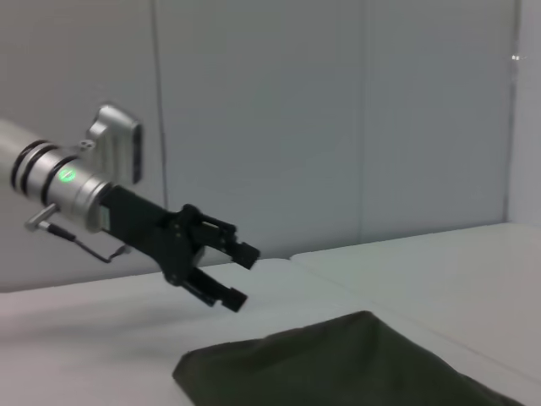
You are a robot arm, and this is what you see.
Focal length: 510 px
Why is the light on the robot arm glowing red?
The light on the robot arm is glowing green, not red.
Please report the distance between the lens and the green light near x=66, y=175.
49.6 cm
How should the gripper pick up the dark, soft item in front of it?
Pinch a raised fold and lift gently.
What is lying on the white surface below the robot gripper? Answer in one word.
Cloth
